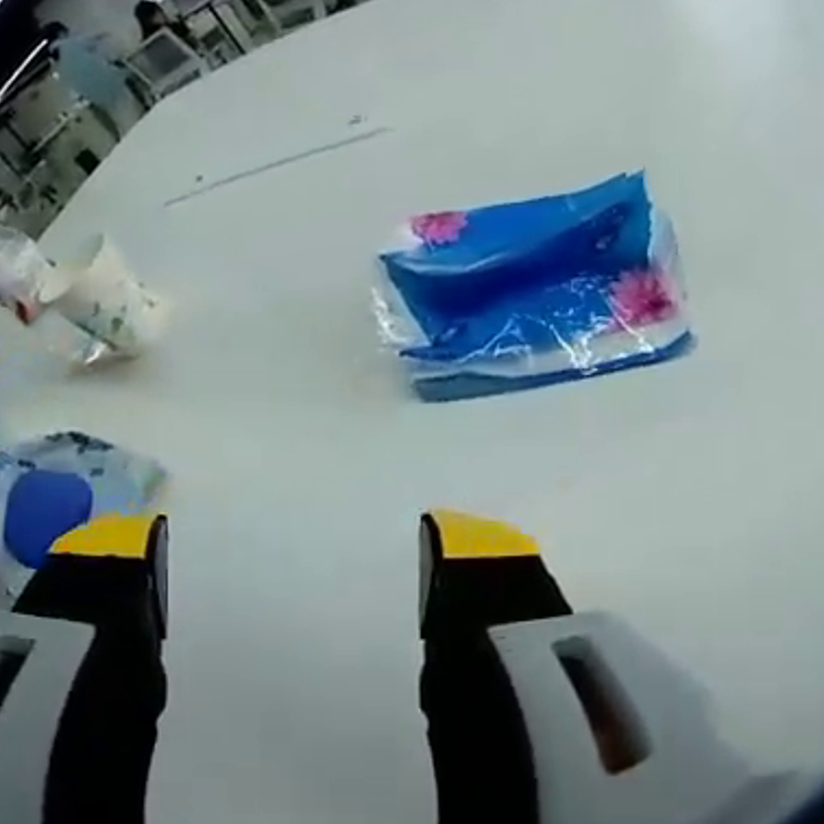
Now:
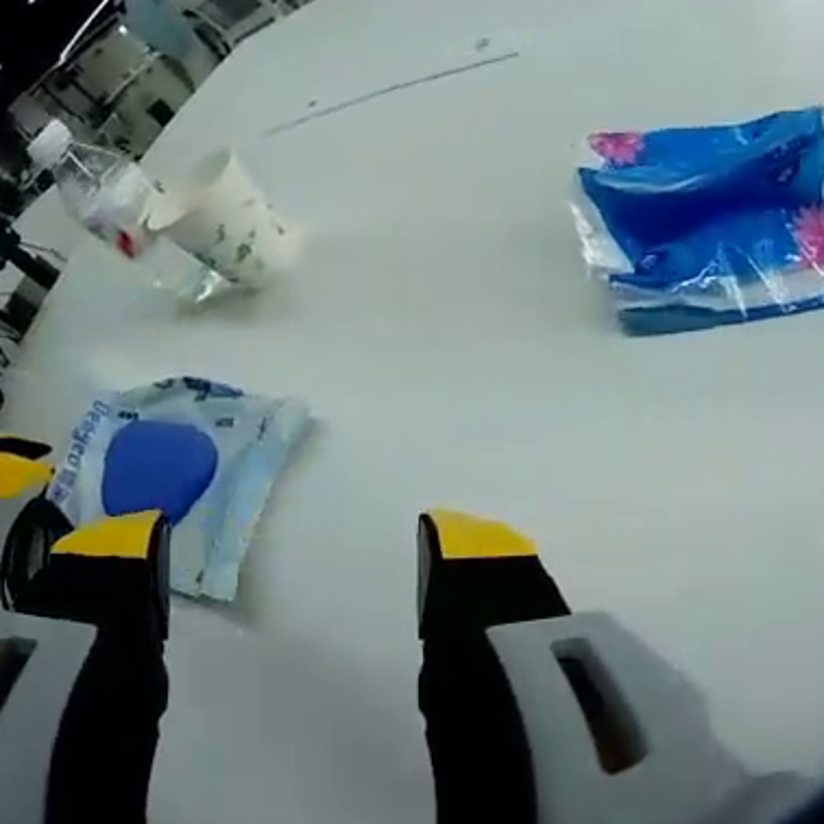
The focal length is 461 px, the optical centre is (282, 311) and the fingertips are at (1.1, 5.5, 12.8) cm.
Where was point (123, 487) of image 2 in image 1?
[21, 528]
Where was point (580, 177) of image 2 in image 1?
[383, 262]
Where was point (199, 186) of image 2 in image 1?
[81, 265]
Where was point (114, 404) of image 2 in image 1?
[15, 454]
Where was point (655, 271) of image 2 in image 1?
[452, 343]
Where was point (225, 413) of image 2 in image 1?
[97, 463]
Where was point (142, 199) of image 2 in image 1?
[35, 274]
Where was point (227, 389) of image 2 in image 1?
[101, 443]
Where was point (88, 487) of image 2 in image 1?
out of view
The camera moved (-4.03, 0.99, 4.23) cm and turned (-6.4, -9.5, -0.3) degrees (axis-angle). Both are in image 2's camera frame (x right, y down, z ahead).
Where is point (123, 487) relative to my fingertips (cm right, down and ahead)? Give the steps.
Match in image 1: (21, 528)
Lens distortion: too large to triangulate
Depth ≈ 25.7 cm
Right of the camera ≈ -9.8 cm
Down from the camera ≈ 10.8 cm
From the fingertips = (right, down, depth) - fingertips = (-9.8, 10.8, 25.7) - (1.1, 5.5, 12.8) = (-10.9, 5.3, 12.9) cm
If I closed now, would that point be between the fingertips? no
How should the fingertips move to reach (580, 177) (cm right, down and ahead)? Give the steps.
Match in image 1: (383, 262)
Lens distortion: too large to triangulate
Depth ≈ 15.5 cm
Right of the camera ≈ 12.3 cm
Down from the camera ≈ -5.5 cm
From the fingertips = (right, down, depth) - fingertips = (12.3, -5.5, 15.5) - (1.1, 5.5, 12.8) = (11.2, -11.0, 2.7) cm
If I closed now, would that point be between the fingertips? no
